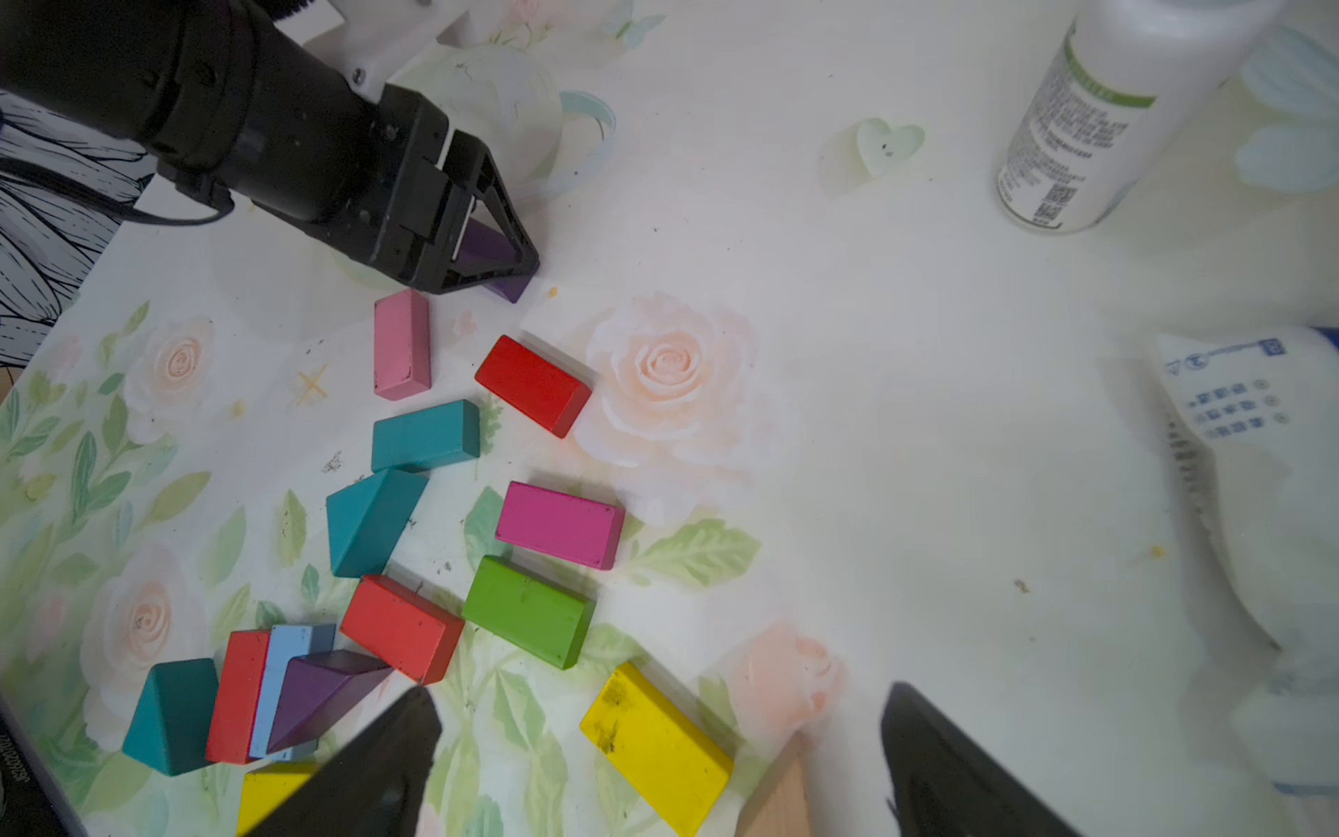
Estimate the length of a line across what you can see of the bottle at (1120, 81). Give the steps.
Physical size ≈ 4.9 cm
Endpoints: (1066, 33), (1177, 132)
Size in the image = √((1177 - 1066)² + (132 - 33)²) = 149 px
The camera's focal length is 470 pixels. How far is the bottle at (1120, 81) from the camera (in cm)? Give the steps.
Distance from the camera = focal length × physical size / size in the image = 470 × 4.9 / 149 = 15.5 cm
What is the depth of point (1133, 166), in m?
0.17
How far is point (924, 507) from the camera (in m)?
0.20
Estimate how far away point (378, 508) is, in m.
0.24
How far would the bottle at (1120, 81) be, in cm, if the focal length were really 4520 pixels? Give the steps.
Distance from the camera = focal length × physical size / size in the image = 4520 × 4.9 / 149 = 148.6 cm
